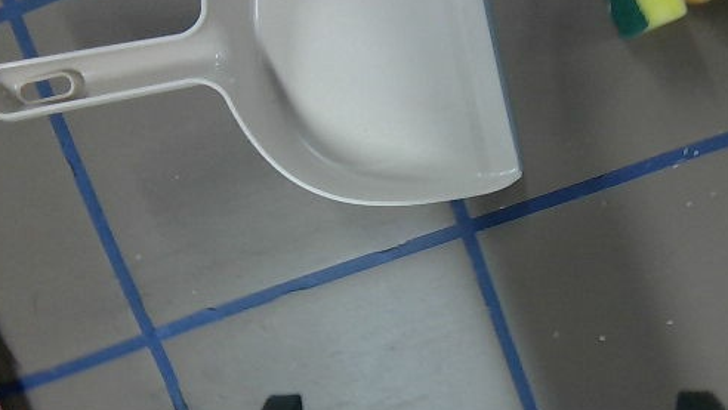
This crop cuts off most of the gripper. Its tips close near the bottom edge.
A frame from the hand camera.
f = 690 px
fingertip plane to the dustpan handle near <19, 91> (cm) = 24
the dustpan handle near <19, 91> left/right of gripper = left
